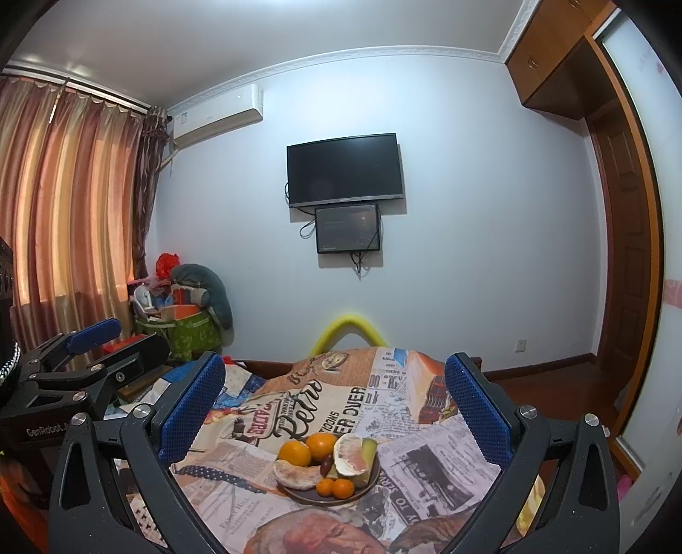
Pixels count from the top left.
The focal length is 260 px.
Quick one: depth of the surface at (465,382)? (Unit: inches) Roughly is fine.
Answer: Approx. 4 in
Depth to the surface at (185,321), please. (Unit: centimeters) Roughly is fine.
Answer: Approx. 156 cm
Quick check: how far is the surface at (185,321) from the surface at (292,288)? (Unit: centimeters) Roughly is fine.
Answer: Approx. 78 cm
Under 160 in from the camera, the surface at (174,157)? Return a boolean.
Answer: True
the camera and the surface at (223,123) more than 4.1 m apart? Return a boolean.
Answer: False
